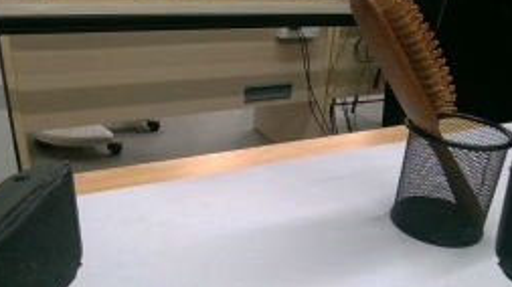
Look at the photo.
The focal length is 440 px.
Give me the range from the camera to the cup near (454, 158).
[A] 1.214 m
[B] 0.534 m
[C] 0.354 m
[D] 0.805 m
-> C
